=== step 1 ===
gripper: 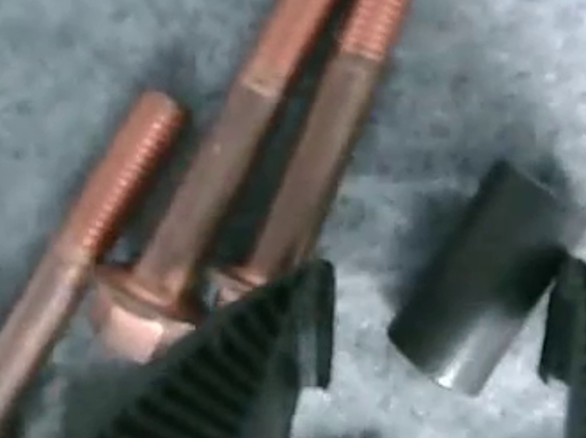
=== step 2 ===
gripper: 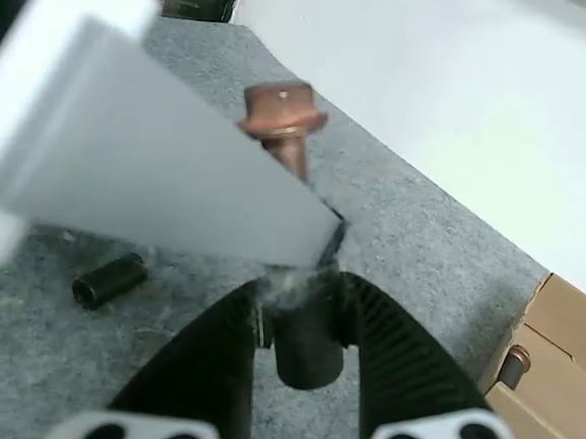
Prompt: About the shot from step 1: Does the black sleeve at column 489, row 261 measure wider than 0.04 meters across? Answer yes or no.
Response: no

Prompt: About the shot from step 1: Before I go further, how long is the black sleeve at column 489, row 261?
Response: around 0.035 meters

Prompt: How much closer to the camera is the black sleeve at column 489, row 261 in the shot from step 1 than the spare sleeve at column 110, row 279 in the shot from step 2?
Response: 0.121 meters

